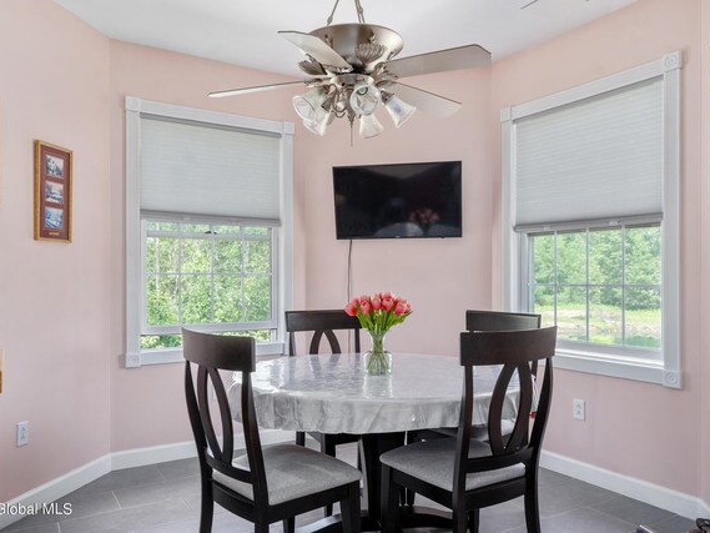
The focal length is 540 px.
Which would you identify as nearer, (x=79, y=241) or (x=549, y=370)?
(x=549, y=370)

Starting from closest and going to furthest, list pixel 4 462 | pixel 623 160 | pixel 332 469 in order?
pixel 332 469 < pixel 4 462 < pixel 623 160

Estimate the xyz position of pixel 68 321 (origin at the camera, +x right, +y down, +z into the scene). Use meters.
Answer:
(-1.65, 0.32, 3.07)

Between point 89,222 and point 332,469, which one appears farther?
point 89,222

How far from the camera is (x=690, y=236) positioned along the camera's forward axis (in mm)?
2809

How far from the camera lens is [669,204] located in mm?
2891

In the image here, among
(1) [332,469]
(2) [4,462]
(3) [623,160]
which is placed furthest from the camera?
(3) [623,160]

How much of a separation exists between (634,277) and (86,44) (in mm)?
3542

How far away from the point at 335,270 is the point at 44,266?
197 centimetres

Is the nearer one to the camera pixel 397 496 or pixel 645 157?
pixel 397 496

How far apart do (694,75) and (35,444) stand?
391cm

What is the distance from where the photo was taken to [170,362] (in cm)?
360

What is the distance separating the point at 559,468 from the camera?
11.1 ft

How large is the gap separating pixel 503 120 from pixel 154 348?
9.42ft

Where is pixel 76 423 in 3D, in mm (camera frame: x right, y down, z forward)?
(-1632, 922, 3126)

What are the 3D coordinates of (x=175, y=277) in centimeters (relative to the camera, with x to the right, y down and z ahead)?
(-125, 8, 371)

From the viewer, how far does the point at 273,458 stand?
2.09 m

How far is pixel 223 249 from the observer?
153 inches

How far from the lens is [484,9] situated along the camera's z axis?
3.11m

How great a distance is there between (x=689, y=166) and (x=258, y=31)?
8.42 ft

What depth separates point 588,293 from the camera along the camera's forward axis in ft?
11.1

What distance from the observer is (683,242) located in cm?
284

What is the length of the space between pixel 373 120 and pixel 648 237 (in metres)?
1.78
